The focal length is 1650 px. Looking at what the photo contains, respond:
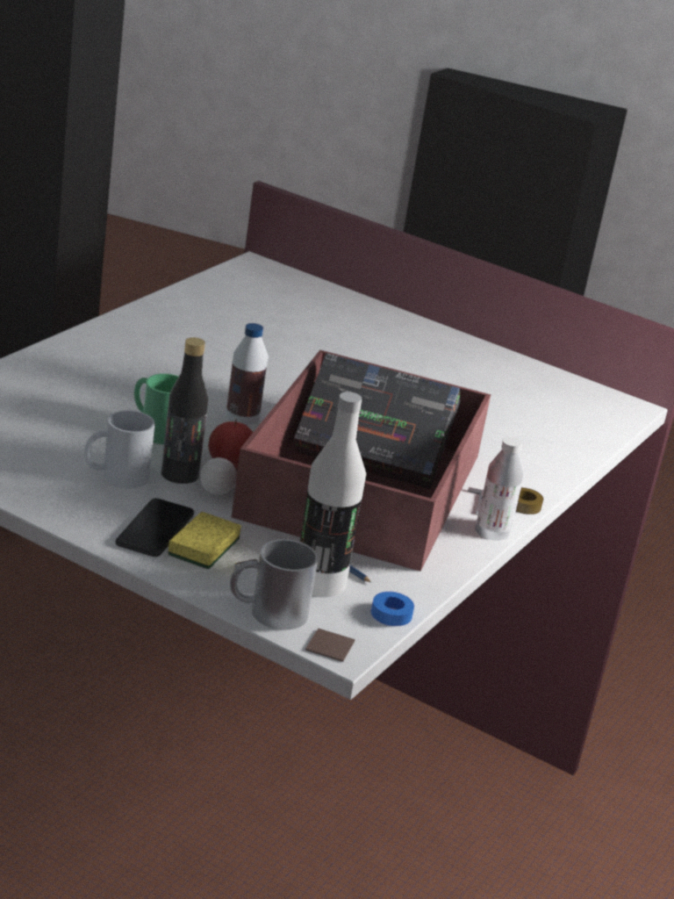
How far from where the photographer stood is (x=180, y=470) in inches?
100.32

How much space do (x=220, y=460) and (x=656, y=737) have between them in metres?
1.534

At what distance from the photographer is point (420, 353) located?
3118 mm

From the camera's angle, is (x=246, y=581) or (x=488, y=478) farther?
(x=488, y=478)

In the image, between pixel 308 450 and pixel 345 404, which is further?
pixel 308 450

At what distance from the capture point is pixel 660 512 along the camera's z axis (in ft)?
14.869

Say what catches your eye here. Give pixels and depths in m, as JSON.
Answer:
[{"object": "mug", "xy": [280, 584], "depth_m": 2.219}]

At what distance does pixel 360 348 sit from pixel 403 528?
749 mm

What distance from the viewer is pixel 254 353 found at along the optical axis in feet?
8.882

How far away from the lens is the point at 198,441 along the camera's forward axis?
2.536 metres

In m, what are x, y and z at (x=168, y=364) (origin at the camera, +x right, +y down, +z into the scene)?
(-0.298, -0.150, 2.920)

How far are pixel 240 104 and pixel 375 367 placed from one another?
3073mm

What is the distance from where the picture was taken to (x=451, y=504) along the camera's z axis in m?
2.589

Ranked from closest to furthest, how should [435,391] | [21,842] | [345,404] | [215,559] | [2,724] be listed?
[345,404] < [215,559] < [435,391] < [21,842] < [2,724]

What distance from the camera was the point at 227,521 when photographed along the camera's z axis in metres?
2.433

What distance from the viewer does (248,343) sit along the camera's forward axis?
8.877ft

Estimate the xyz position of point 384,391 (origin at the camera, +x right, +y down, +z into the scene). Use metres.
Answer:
(0.078, -0.093, 2.672)

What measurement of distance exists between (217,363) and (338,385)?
34.9 centimetres
